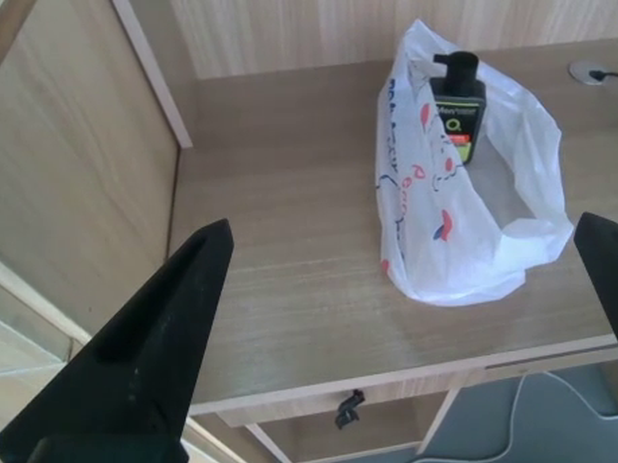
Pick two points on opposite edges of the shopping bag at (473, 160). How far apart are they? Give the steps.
Physical span ≈ 20.7 cm
Edge pixels: (376, 167), (558, 155)
Span in pixels = √((558 − 376)² + (167 − 155)²) = 182 px
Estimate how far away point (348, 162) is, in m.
0.551
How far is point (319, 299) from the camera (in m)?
0.443
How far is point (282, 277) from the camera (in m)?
0.457
